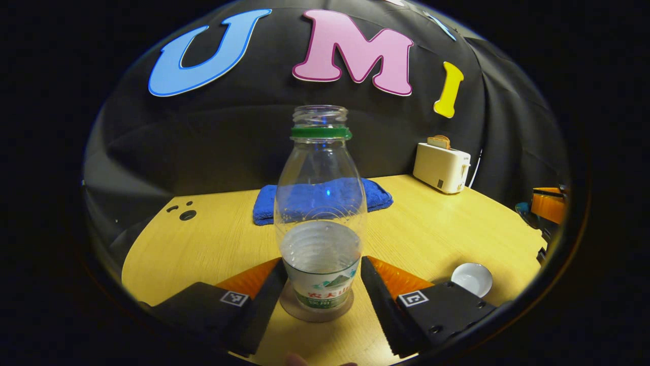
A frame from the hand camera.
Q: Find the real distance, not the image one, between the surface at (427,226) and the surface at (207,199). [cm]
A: 57.6 cm
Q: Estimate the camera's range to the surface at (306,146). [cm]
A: 8.1 cm
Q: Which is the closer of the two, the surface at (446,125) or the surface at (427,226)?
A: The surface at (427,226)
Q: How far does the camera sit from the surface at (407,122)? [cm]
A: 43.4 cm
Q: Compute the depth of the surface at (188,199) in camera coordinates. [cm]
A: 36.7 cm
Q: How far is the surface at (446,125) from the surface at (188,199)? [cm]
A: 99.1 cm
